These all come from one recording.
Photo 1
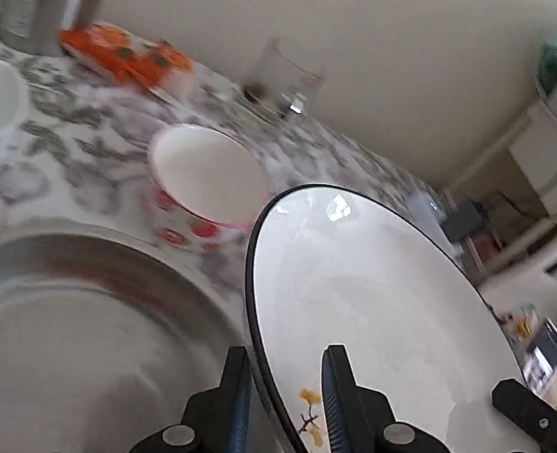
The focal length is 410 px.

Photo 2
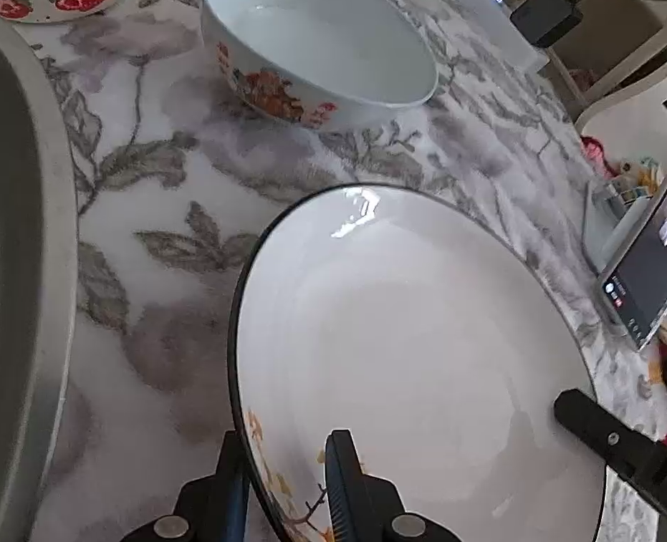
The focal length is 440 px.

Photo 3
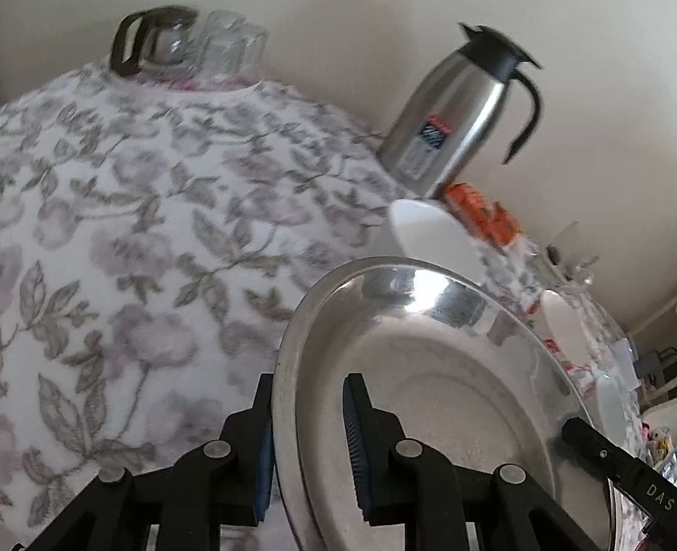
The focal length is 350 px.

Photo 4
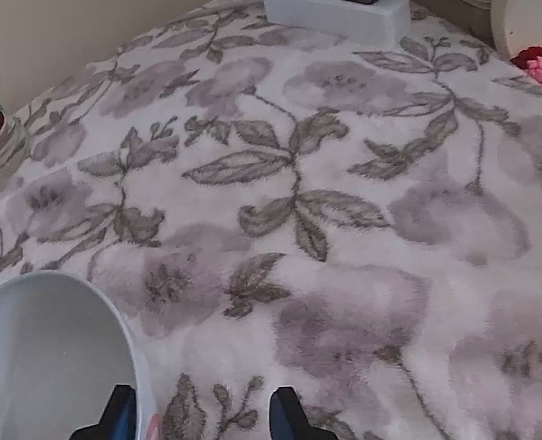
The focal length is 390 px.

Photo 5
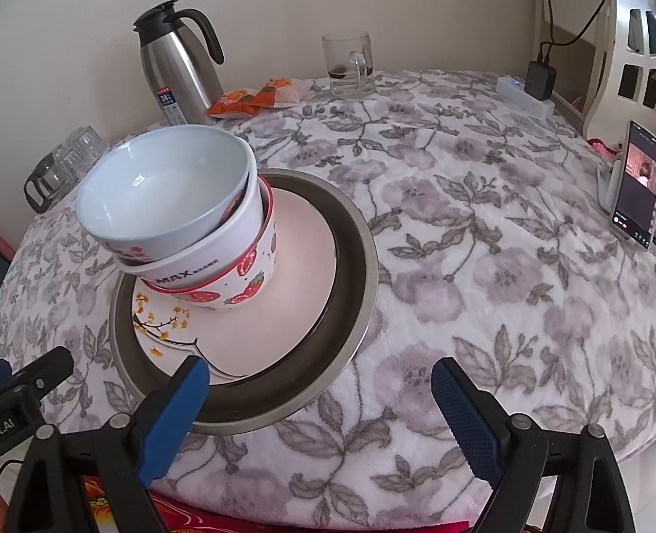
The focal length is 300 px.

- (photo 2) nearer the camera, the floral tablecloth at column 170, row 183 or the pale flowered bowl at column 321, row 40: floral tablecloth
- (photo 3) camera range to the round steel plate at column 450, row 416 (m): 0.173
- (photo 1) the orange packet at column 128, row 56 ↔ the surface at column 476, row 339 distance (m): 0.441
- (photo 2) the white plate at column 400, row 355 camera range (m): 0.178
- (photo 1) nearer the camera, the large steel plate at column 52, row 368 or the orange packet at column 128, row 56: large steel plate
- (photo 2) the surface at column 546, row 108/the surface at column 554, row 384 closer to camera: surface at column 554, row 384
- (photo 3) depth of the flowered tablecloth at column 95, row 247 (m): 0.235
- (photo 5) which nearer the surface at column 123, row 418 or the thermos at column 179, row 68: surface at column 123, row 418
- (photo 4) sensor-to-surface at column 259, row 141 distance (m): 0.221
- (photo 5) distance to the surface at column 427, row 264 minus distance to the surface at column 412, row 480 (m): 0.097
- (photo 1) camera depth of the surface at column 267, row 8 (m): 0.539
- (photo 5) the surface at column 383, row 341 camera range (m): 0.233
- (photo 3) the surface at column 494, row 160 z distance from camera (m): 0.587
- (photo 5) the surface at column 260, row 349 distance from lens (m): 0.191
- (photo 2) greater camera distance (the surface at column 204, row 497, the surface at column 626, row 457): surface at column 626, row 457
